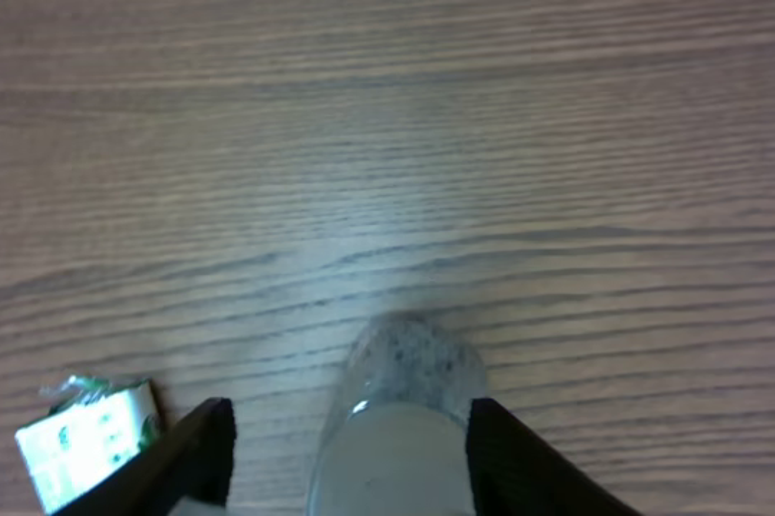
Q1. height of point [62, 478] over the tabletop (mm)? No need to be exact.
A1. 27 mm

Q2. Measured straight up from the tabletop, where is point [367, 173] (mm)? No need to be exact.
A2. 0 mm

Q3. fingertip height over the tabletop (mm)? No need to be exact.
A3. 131 mm

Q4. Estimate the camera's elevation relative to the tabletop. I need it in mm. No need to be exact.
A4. 228 mm

